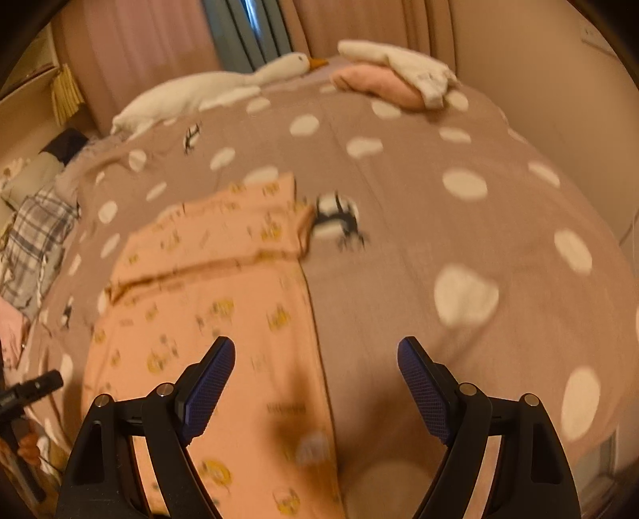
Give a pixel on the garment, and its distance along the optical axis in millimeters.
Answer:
[224, 304], 247 millimeters

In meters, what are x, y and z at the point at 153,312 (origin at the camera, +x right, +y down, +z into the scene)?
(-0.212, 0.048, 0.263)

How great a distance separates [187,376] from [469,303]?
0.216 m

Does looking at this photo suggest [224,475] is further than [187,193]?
No

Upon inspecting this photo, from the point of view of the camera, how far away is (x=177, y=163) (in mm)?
540

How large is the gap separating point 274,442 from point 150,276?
0.882 feet

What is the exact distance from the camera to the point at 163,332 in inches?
9.45

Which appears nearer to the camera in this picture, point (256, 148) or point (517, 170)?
point (517, 170)

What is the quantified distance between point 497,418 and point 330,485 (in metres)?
0.135

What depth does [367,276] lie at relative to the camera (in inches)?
9.25

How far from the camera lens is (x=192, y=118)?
0.560 m

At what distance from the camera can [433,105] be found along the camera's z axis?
395 millimetres

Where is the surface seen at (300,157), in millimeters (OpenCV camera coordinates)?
(-33, -214, 414)

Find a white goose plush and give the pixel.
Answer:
(239, 79)

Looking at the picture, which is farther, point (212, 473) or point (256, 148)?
point (256, 148)

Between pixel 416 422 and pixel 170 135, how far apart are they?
837 millimetres

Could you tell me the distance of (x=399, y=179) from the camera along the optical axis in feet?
1.054

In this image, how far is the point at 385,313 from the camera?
0.208 m

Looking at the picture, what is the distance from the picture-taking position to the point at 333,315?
0.713 feet
